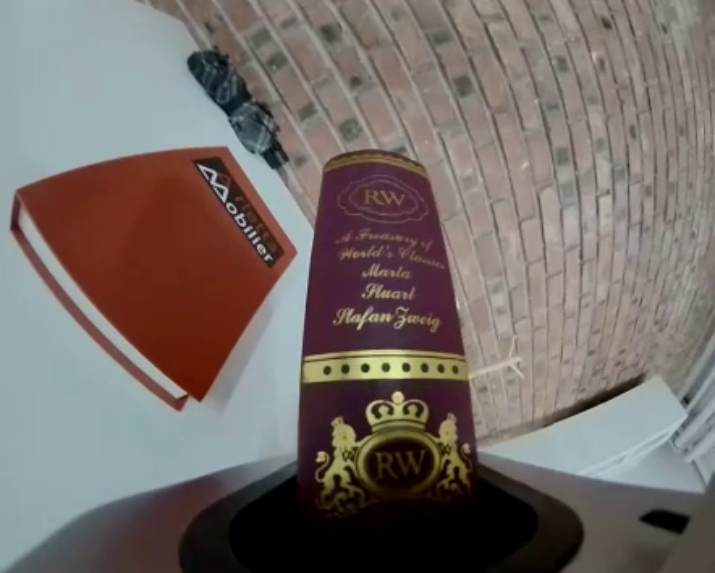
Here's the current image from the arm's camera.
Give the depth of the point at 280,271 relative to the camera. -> About 28.9 centimetres
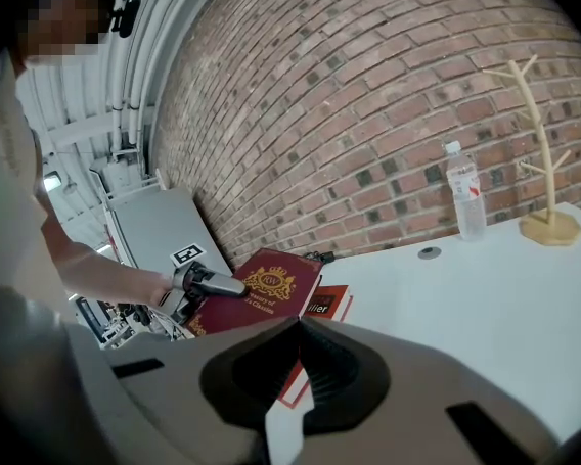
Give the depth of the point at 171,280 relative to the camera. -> About 24.6 centimetres
